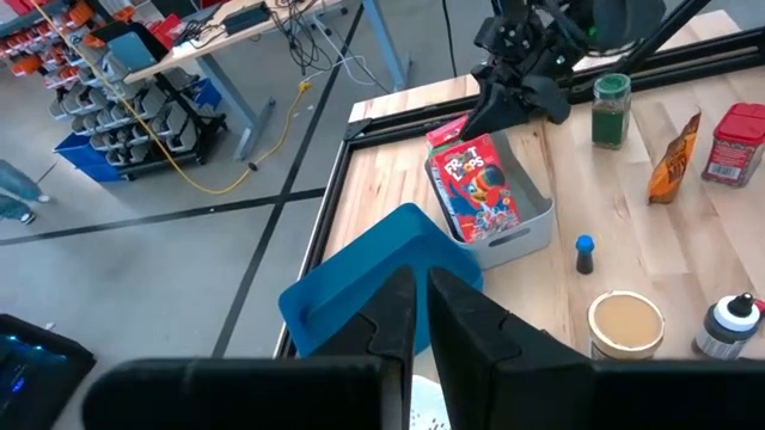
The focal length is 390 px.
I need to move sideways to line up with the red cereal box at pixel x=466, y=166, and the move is 8.6 centimetres right.
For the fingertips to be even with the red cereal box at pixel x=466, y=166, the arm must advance 36.4 centimetres.
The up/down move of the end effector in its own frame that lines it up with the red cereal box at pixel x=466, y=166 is 4.5 centimetres down.
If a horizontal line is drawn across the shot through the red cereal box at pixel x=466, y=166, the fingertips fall below it.
